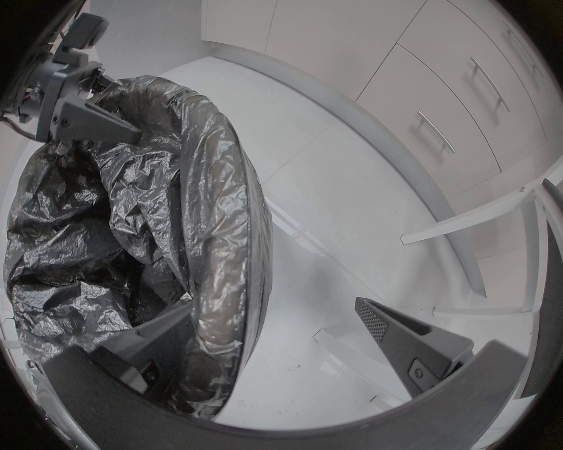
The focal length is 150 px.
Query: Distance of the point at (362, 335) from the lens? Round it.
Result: About 29 cm
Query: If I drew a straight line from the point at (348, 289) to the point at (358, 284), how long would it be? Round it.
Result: About 3 cm
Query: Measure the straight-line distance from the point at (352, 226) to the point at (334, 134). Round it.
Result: About 32 cm
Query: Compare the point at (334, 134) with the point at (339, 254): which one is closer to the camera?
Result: The point at (339, 254)
